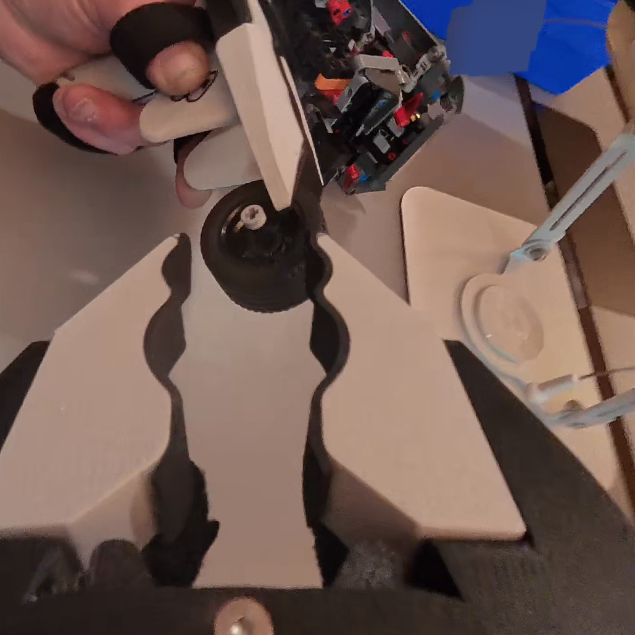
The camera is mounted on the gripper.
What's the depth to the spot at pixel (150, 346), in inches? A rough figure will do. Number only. 4
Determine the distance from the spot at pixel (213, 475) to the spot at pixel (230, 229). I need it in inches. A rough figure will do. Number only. 6
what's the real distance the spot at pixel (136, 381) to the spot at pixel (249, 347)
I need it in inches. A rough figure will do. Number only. 8
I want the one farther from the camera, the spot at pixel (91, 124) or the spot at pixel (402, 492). spot at pixel (91, 124)
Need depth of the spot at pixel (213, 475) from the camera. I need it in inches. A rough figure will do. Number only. 10
